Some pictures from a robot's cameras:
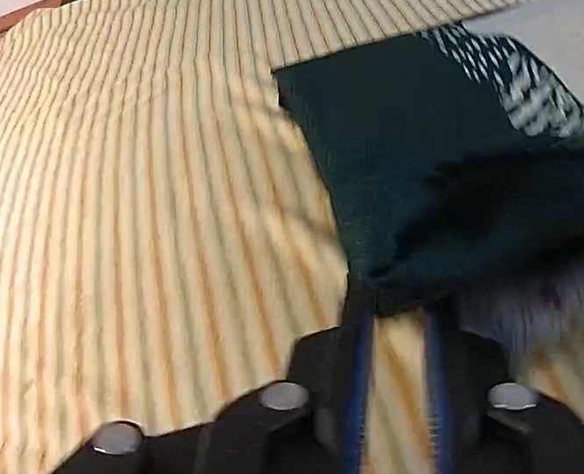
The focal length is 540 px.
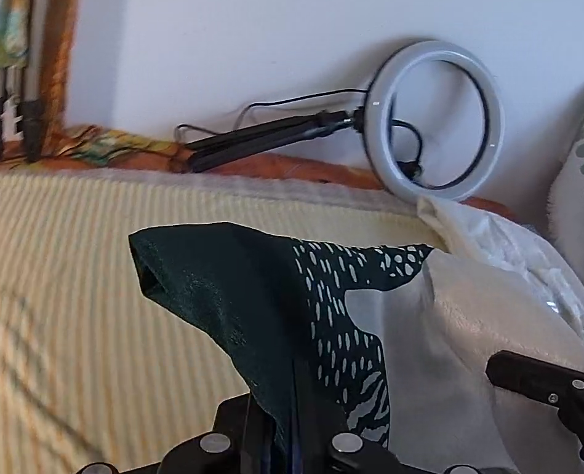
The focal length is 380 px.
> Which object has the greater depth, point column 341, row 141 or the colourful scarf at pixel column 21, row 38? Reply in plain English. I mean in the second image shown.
That would be point column 341, row 141.
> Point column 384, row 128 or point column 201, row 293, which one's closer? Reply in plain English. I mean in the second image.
That's point column 201, row 293.
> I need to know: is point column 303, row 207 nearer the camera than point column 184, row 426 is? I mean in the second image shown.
No.
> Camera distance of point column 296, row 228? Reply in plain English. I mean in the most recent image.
I'd say 15.0 in.
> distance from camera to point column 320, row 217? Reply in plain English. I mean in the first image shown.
Close to 8.2 in.
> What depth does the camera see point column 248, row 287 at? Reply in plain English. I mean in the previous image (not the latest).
Maybe 7.6 in.
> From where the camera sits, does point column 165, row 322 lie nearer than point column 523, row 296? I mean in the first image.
No.
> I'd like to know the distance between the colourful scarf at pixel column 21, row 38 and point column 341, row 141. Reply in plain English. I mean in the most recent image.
I'd say 16.6 in.
